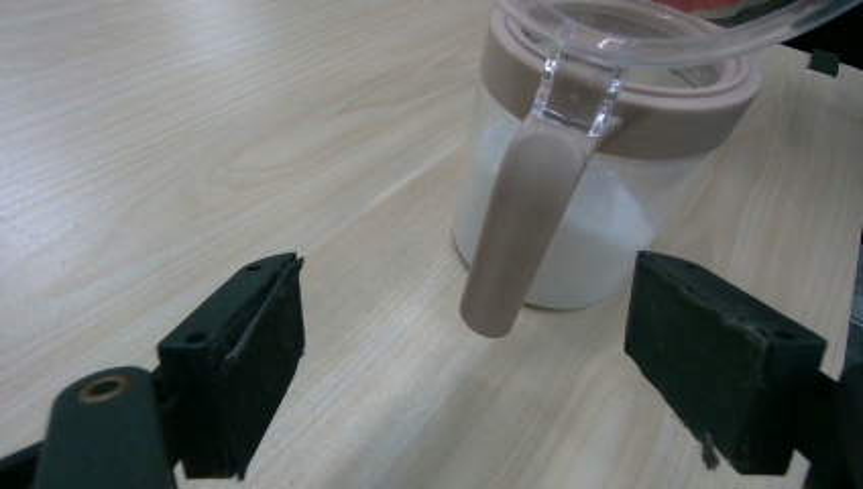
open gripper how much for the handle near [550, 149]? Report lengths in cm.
1.7 centimetres
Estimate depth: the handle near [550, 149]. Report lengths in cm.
9.7 centimetres
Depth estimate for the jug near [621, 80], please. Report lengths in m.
0.096 metres
